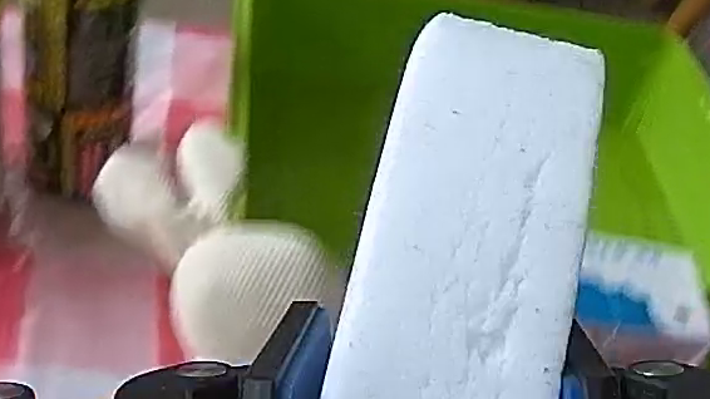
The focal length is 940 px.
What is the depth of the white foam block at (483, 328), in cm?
11.6
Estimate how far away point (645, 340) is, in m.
0.278
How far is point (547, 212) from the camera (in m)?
0.122
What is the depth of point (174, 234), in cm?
28.1
